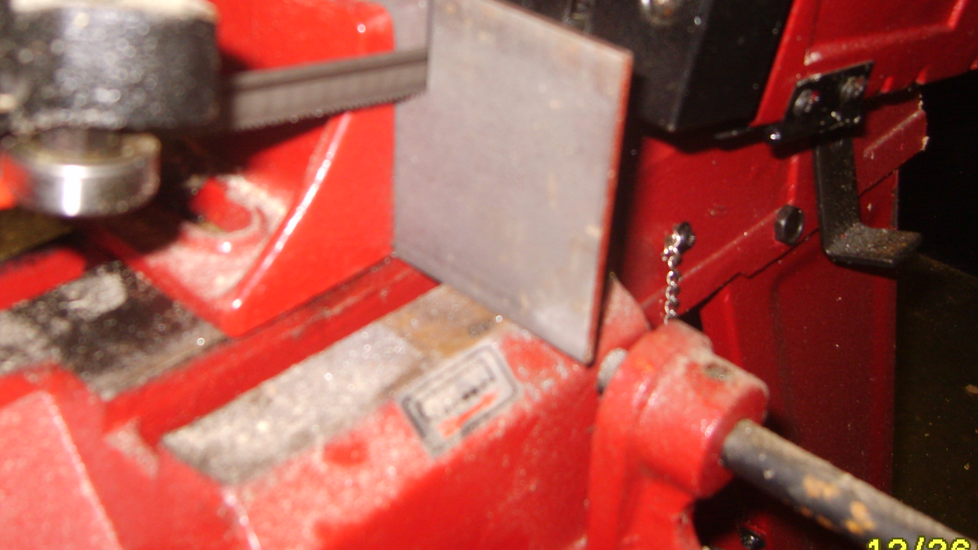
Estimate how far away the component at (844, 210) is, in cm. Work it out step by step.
Endpoints: (815, 147), (898, 265)
Physical size ≈ 4.6 cm
Size in pixels = √((898 − 815)² + (265 − 147)²) = 144 px
Focal length ≈ 1310 px
Depth = focal length × physical size ÷ size in pixels = 1310 × 4.6 ÷ 144 = 41.8 cm
